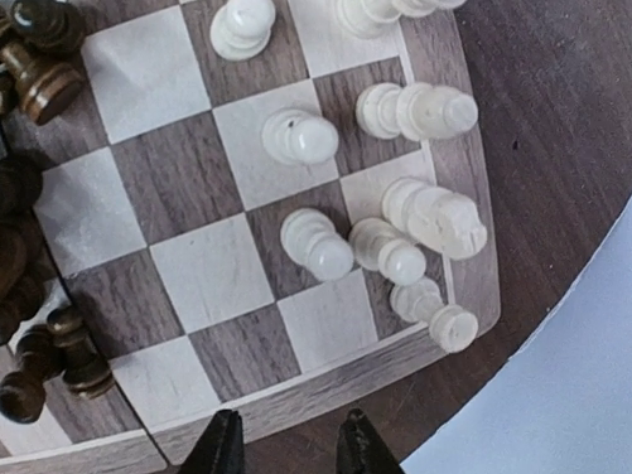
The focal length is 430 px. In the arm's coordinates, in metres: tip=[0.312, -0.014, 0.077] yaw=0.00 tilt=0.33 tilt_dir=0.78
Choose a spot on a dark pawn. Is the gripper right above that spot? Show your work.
Dark pawn: at (20, 391)
Going straight down, the gripper lands at: (258, 346)
Offset right in the image ≈ -0.068 m
Offset up in the image ≈ 0.008 m (as if seen from straight overhead; perspective puts the point's pixel below the landing spot)
Image right, in the arm's axes = (cos(yaw), sin(yaw)) = (cos(0.00), sin(0.00)) = (1.000, 0.000)
Image up, in the arm's axes = (-sin(yaw), cos(yaw)) = (0.000, 1.000)
Move = offset right * image right + offset up * image up = -0.068 * (1.000, 0.000) + 0.008 * (0.000, 1.000) = (-0.068, 0.008) m
Goal = tip + move = (0.312, -0.014) + (-0.068, 0.008) = (0.244, -0.006) m
Distance to move = sqrt((-0.068)^2 + 0.008^2) = 0.068 m
Lined up (within 0.02 m)? 0.068 >= 0.02, so no
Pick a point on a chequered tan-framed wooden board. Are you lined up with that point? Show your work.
Chequered tan-framed wooden board: at (164, 204)
Going straight down, the gripper lands at: (258, 346)
Offset right in the image ≈ -0.026 m
Offset up in the image ≈ 0.048 m
Image right, in the arm's axes = (cos(yaw), sin(yaw)) = (cos(0.00), sin(0.00)) = (1.000, 0.000)
Image up, in the arm's axes = (-sin(yaw), cos(yaw)) = (0.000, 1.000)
Move = offset right * image right + offset up * image up = -0.026 * (1.000, 0.000) + 0.048 * (0.000, 1.000) = (-0.026, 0.048) m
Goal = tip + move = (0.312, -0.014) + (-0.026, 0.048) = (0.286, 0.034) m
Distance to move = sqrt((-0.026)^2 + 0.048^2) = 0.055 m
Lined up (within 0.02 m)? 0.055 >= 0.02, so no
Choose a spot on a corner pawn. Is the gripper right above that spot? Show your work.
Corner pawn: at (416, 303)
Going straight down, the gripper lands at: (258, 346)
Offset right in the image ≈ 0.049 m
Offset up in the image ≈ 0.013 m
Image right, in the arm's axes = (cos(yaw), sin(yaw)) = (cos(0.00), sin(0.00)) = (1.000, 0.000)
Image up, in the arm's axes = (-sin(yaw), cos(yaw)) = (0.000, 1.000)
Move = offset right * image right + offset up * image up = 0.049 * (1.000, 0.000) + 0.013 * (0.000, 1.000) = (0.049, 0.013) m
Goal = tip + move = (0.312, -0.014) + (0.049, 0.013) = (0.361, -0.001) m
Distance to move = sqrt(0.049^2 + 0.013^2) = 0.051 m
Lined up (within 0.02 m)? 0.051 >= 0.02, so no
